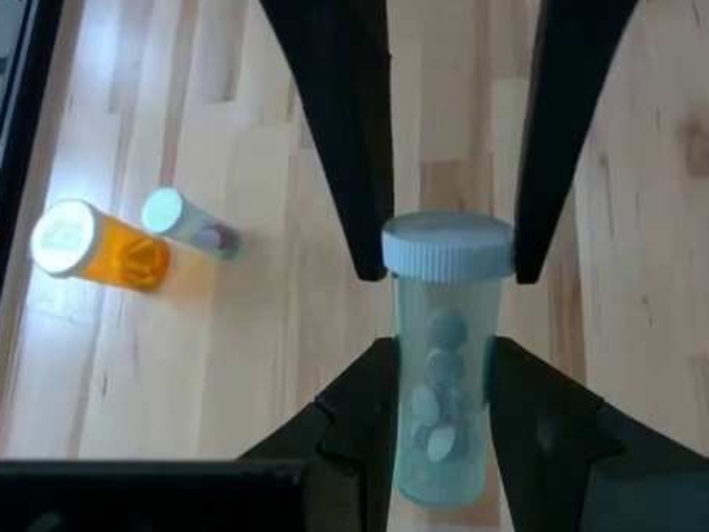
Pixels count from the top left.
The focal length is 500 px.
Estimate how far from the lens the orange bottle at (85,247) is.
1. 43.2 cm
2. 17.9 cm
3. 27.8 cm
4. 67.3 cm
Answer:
3.
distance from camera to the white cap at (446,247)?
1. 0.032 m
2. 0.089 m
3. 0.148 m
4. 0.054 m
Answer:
2.
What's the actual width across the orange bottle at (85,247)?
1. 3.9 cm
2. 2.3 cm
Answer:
1.
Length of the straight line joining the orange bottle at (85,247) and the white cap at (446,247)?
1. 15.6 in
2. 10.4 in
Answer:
2.
